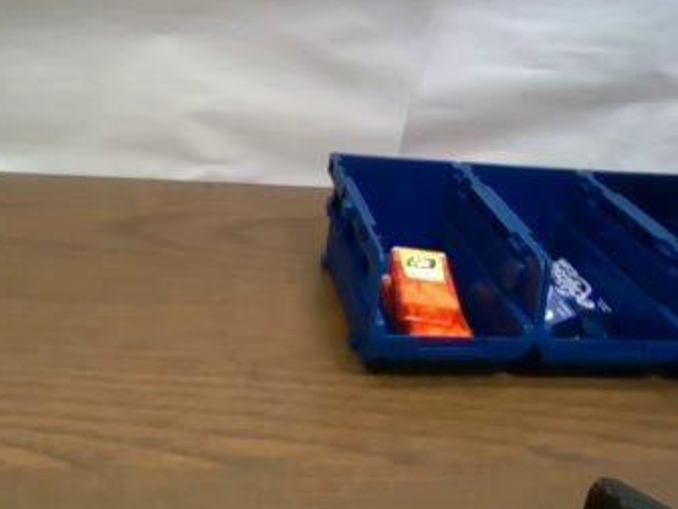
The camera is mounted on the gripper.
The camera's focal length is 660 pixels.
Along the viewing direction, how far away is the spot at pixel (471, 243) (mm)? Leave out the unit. 463
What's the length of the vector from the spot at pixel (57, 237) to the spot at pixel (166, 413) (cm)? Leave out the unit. 21.4
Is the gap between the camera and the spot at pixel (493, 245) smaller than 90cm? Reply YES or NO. YES
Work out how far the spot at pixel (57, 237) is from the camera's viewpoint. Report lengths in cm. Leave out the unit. 48.3
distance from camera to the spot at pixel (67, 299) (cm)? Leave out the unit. 41.6
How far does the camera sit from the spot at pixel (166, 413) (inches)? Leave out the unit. 13.4
